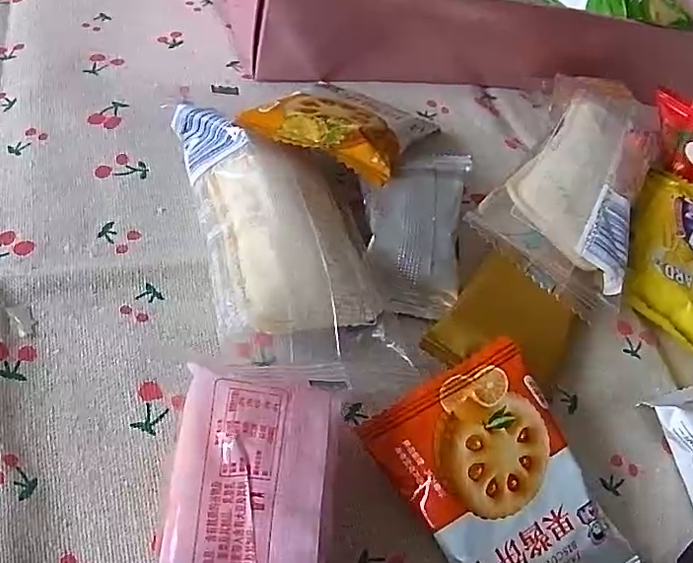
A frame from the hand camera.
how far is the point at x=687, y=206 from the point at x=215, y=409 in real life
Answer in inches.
~7.8 inches
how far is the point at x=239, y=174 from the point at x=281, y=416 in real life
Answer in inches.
~3.4 inches
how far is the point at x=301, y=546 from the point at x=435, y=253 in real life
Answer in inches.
~4.3 inches
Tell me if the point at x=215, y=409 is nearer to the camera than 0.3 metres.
yes
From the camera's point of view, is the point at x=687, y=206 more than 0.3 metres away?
no
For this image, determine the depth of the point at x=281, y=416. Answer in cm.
~15.5 centimetres
